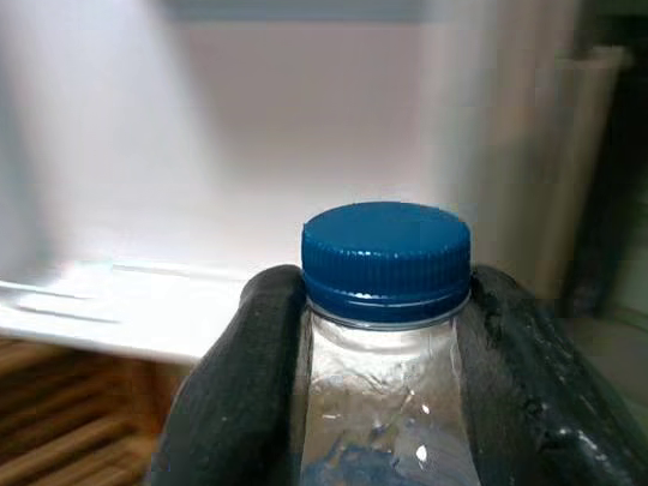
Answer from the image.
Which is the far one, the point at (269, 29) or the point at (522, 354)? Use a full sentence.
Between the point at (522, 354) and the point at (269, 29), the one that lies farther from the camera is the point at (269, 29).
Which is the far one, the point at (143, 4) or the blue screw cap located at (388, 262)? Use a full sentence.
Between the blue screw cap located at (388, 262) and the point at (143, 4), the one that lies farther from the camera is the point at (143, 4).
Which is the far one, the point at (228, 333) or the point at (461, 131)? Use a full sentence.
Between the point at (461, 131) and the point at (228, 333), the one that lies farther from the camera is the point at (461, 131).
Which is the far one, the point at (250, 167) or the point at (423, 221)? Use a full sentence.
Between the point at (423, 221) and the point at (250, 167), the one that lies farther from the camera is the point at (250, 167).
Estimate, in the real 3D scene, the distance from the point at (250, 167) to the blue screw cap located at (388, 262). Give it in inches. Use a full sentence.
From the point at (250, 167) to the blue screw cap located at (388, 262) it is 9 inches.
distance from the point at (143, 4) to the point at (269, 29)? Give it in inches. Use a full sentence.
The distance of the point at (143, 4) from the point at (269, 29) is about 3 inches.
